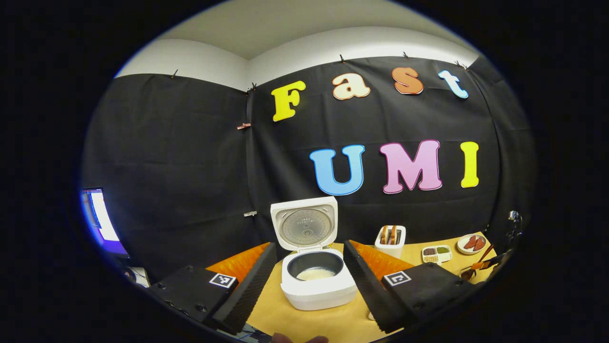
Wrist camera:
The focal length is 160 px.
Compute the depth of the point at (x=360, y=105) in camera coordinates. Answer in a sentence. Measured from the camera, the point at (x=360, y=105) is 77.5 centimetres away.
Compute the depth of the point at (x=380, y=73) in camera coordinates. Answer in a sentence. Measured from the camera, the point at (x=380, y=73) is 67.5 centimetres away.
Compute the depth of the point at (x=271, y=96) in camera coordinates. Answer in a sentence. Measured from the camera, the point at (x=271, y=96) is 102.0 centimetres away.
